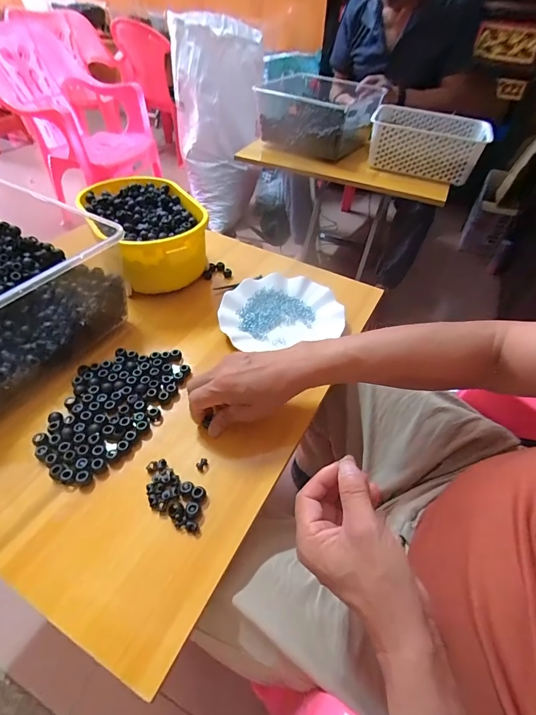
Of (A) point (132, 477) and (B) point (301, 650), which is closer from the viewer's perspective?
(B) point (301, 650)

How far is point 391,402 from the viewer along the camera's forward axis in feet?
1.678

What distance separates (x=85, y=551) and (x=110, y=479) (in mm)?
69

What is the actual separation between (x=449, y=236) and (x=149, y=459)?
1786 millimetres

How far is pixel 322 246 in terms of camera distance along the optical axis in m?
1.664

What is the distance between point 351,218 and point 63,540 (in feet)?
6.814

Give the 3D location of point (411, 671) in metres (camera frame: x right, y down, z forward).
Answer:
(0.090, 0.196, 0.215)

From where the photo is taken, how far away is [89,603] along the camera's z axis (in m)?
0.304

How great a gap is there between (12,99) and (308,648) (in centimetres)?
194.4

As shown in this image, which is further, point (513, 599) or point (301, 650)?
point (301, 650)

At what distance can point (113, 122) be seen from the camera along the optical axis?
2370 mm

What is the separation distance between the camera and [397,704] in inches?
8.39

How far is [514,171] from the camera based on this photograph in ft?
5.130

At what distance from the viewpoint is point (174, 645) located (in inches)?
11.29

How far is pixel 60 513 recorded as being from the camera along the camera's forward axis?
35.6 cm

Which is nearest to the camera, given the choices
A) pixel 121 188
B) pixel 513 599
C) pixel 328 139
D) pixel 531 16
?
pixel 513 599

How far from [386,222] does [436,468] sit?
127.9cm

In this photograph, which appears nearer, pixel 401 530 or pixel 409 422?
pixel 401 530

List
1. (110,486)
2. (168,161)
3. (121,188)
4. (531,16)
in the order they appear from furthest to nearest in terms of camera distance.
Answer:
(168,161) → (531,16) → (121,188) → (110,486)

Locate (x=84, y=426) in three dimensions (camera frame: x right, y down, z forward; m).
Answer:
(-0.207, 0.078, 0.410)

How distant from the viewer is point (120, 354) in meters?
0.486

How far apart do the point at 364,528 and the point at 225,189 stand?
178.6 centimetres

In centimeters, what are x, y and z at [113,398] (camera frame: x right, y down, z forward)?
(-18.7, 5.1, 43.8)
